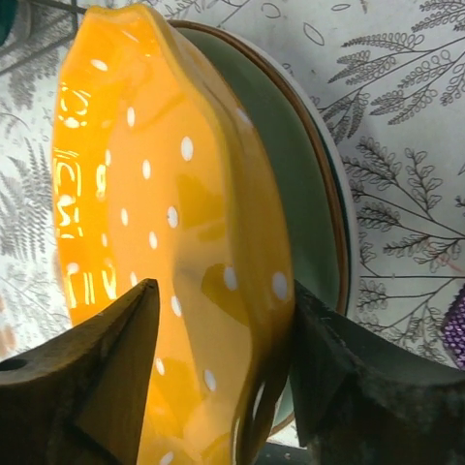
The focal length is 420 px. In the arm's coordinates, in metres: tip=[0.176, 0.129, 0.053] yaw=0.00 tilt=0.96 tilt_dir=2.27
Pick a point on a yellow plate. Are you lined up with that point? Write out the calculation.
Yellow plate: at (170, 217)
Where the gripper would land if lowered vertically: (218, 288)
Offset right in the picture ~ -0.011 m
Offset up in the picture ~ 0.026 m
Picture right, in the arm's axes = (cos(yaw), sin(yaw)) = (cos(0.00), sin(0.00)) = (1.000, 0.000)
Picture up, in the arm's axes = (-sin(yaw), cos(yaw)) = (0.000, 1.000)
Move = offset right * picture right + offset up * picture up = -0.011 * (1.000, 0.000) + 0.026 * (0.000, 1.000) = (-0.011, 0.026) m
New position = tip + move = (0.176, 0.129) + (-0.011, 0.026) = (0.165, 0.155) m
Distance to move = sqrt((-0.011)**2 + 0.026**2) = 0.028 m
Lined up (within 0.02 m)? 0.028 >= 0.02, so no
